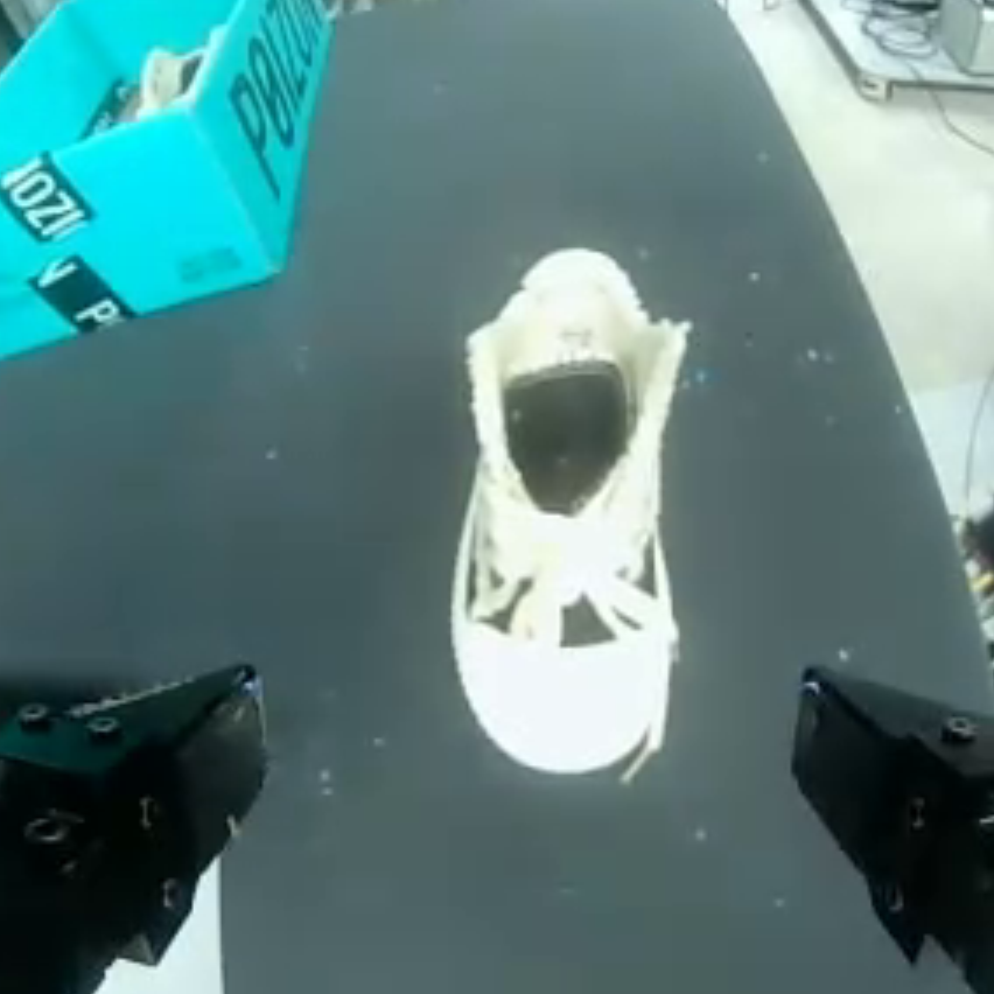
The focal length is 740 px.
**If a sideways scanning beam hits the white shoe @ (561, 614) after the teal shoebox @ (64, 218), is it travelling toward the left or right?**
right

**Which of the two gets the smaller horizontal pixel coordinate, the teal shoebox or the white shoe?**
the teal shoebox

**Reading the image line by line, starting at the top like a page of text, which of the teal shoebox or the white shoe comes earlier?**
the teal shoebox

